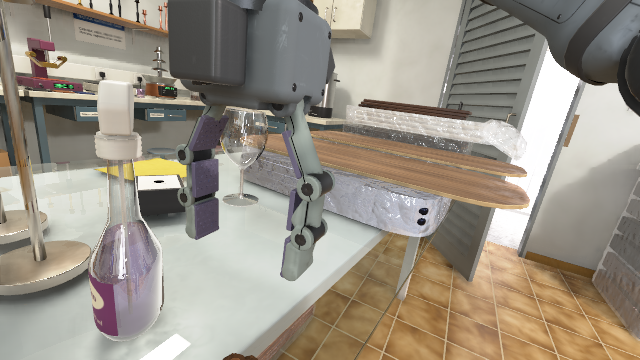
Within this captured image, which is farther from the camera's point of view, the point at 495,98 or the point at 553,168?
the point at 553,168

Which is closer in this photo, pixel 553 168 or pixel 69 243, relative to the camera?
pixel 69 243

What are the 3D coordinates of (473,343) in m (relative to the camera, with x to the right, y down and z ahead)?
(0.744, 0.792, 1.336)

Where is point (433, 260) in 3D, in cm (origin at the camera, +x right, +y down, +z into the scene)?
(84.4, 59.9, 205.1)

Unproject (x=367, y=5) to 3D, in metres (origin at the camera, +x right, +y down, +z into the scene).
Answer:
(0.391, -1.435, 2.268)

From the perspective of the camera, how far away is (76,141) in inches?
89.86

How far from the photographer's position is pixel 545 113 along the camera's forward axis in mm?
5984

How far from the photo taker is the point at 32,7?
6.203 feet

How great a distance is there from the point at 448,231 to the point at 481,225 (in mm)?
381

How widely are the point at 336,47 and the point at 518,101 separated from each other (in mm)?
1696

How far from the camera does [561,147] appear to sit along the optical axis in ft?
6.64

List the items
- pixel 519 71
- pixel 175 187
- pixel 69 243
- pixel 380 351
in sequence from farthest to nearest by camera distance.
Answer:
pixel 519 71 → pixel 380 351 → pixel 175 187 → pixel 69 243

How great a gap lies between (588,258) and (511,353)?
137.3cm

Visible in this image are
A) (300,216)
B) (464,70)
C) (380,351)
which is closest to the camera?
(300,216)

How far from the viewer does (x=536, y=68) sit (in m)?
1.46

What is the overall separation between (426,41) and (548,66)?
5412 mm

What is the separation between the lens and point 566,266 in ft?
7.03

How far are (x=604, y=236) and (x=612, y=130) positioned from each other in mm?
764

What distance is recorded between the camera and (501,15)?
1742 mm

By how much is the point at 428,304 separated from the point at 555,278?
1.20m

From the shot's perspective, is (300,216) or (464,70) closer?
(300,216)

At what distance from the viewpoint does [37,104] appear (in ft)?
5.22

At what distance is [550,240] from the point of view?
2165 millimetres
